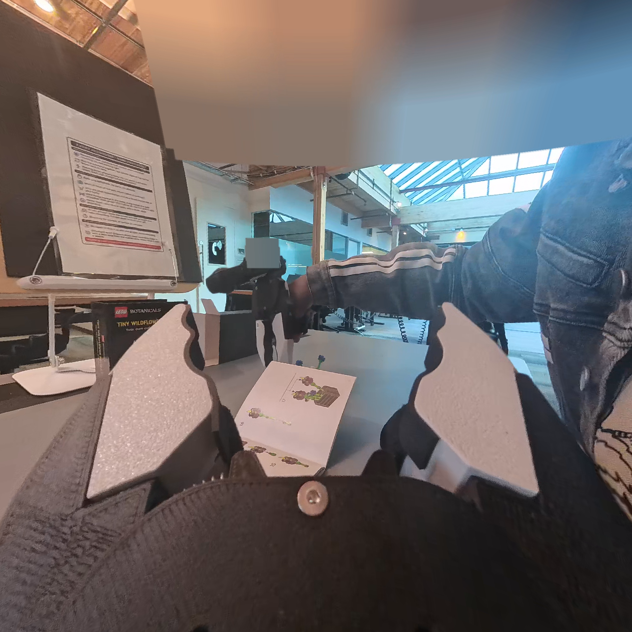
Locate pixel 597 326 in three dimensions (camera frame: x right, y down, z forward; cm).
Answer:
(18.4, 0.7, 17.3)

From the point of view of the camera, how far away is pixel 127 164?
0.503 metres

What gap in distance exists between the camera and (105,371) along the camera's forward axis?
38.1 cm

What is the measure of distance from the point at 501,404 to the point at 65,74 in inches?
29.12

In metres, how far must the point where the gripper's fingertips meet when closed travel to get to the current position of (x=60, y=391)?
0.444

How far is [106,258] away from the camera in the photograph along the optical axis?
45.4cm

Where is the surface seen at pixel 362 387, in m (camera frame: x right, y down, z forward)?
(0.077, 0.117, 0.436)

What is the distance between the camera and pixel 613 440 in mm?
138

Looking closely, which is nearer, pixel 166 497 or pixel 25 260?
pixel 166 497

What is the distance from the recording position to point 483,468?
58 millimetres

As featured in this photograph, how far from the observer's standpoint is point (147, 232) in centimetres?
51.6

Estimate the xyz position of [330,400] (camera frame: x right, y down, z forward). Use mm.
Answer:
(15, 90, 283)

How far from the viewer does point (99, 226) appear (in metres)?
0.454

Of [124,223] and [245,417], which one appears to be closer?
[245,417]

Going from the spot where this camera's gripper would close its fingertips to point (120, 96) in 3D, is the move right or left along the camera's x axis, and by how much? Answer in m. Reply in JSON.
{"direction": "left", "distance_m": 0.378}

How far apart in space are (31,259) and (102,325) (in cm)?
14.7

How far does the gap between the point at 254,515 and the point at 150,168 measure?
2.211 ft

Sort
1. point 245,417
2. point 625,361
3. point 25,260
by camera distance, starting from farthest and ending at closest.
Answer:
point 25,260, point 245,417, point 625,361

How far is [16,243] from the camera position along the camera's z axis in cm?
37.3

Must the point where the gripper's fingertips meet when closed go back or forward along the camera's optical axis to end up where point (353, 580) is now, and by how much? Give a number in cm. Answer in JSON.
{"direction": "back", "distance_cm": 10.4}

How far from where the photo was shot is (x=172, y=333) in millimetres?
99

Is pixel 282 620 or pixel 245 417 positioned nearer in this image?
pixel 282 620

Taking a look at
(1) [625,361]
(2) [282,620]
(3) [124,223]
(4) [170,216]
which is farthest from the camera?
(4) [170,216]

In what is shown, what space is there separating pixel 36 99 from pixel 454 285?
69.5cm

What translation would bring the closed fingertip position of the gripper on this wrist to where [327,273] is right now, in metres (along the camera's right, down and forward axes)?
(0.018, -0.055, 0.260)

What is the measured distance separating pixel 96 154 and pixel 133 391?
595 millimetres
